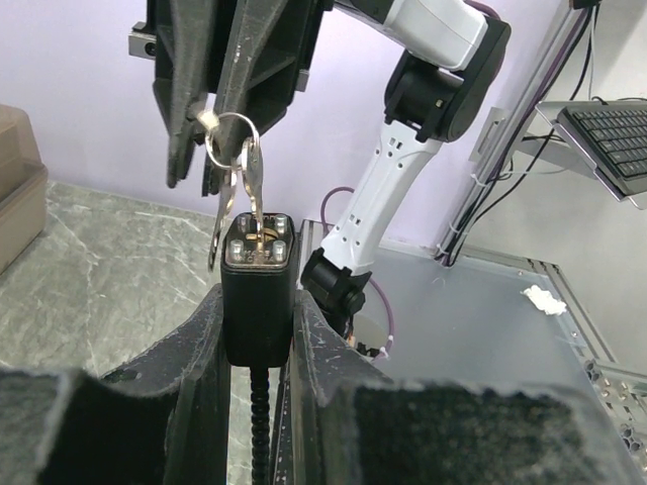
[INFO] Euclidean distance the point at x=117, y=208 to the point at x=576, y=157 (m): 0.82
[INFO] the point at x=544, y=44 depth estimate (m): 0.68
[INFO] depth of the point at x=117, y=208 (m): 0.79
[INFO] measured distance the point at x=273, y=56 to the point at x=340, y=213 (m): 0.72
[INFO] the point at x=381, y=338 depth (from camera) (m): 0.69
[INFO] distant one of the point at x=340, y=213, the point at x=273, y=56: point at x=340, y=213
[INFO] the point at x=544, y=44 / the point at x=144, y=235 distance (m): 0.71
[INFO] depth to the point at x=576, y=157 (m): 0.78
